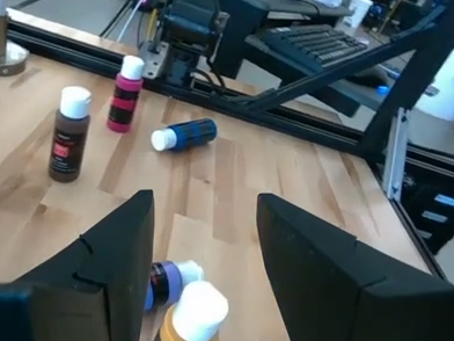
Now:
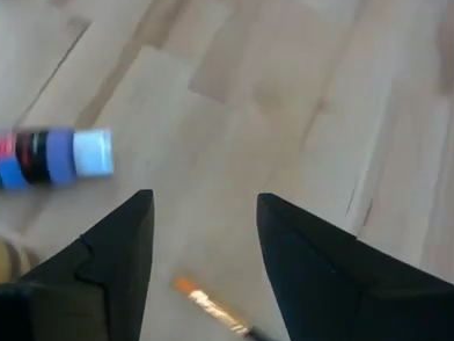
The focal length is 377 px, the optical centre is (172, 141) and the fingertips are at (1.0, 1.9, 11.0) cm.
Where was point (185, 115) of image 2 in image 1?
[219, 254]
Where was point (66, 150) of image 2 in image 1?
[178, 275]
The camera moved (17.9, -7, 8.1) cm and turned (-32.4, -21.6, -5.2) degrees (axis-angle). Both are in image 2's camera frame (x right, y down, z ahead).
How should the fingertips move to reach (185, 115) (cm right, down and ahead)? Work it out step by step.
Match in image 1: (219, 254)
Lens distortion: small
Corrected for the turn = (219, 254) rotated by (32.4, 21.6, 5.2) degrees = (379, 45)
Shift in x = 379 − 185 = 194 px
Pixels from centre = 379 − 172 = 207 px
Depth = (focal length × move right − pixels from centre × move ahead) / shift = (377 × 17.9 − 207 × 8.1) / 194 = (6748.3 − 1676.7) / 194 = 5071.6 / 194 = 26.1 cm
Right of the camera = (x − centre x) × depth / focal length = (185 − 172) × 26.1 / 377 = 0.9 cm
Down from the camera = (y − centre y) × depth / focal length = (115 − 141) × 26.1 / 377 = -1.8 cm
From the fingertips = (right, down, depth) − fingertips = (0.9, -1.8, 26.1) − (1.0, 1.9, 11.0) = (-0.1, -3.7, 15.1) cm
Between the fingers? no
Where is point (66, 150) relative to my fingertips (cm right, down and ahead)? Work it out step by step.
Match in image 1: (178, 275)
Lens distortion: small
Corrected for the turn = (178, 275) rotated by (32.4, 21.6, 5.2) degrees = (326, 61)
Shift in x = 326 − 66 = 260 px
Pixels from centre = 326 − 172 = 154 px
Depth = (focal length × move right − pixels from centre × move ahead) / shift = (377 × 17.9 − 154 × 8.1) / 260 = (6748.3 − 1247.4) / 260 = 5500.9 / 260 = 21.2 cm
Right of the camera = (x − centre x) × depth / focal length = (66 − 172) × 21.2 / 377 = -6.0 cm
Down from the camera = (y − centre y) × depth / focal length = (150 − 141) × 21.2 / 377 = 0.5 cm
From the fingertips = (right, down, depth) − fingertips = (-6.0, 0.5, 21.2) − (1.0, 1.9, 11.0) = (-7.0, -1.4, 10.2) cm
Between the fingers? no
